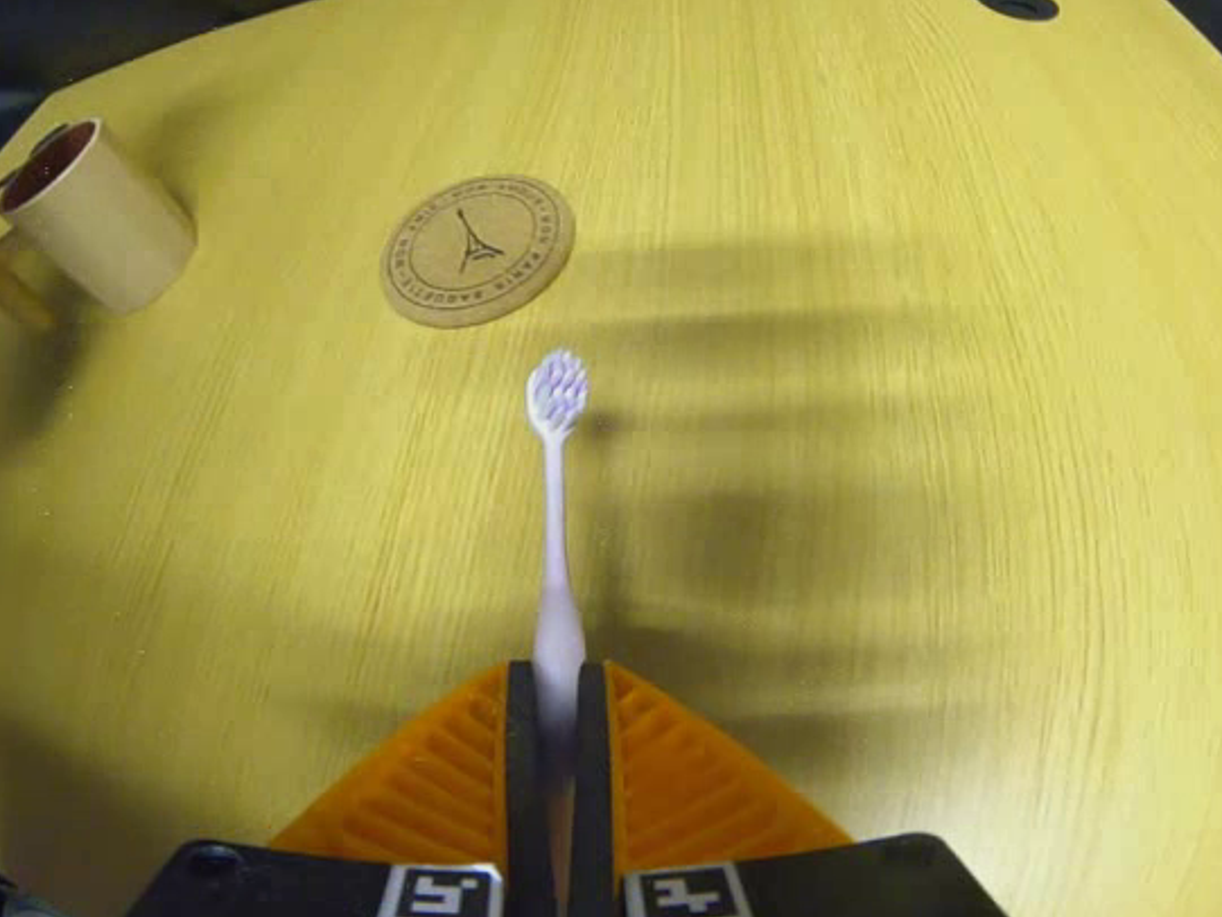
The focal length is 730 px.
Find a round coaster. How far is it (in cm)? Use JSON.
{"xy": [479, 247], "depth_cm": 32.5}
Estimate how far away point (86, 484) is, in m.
0.316
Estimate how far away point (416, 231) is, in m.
0.343
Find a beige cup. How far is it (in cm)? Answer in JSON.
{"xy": [98, 220], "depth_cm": 32.9}
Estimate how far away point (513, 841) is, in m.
0.077
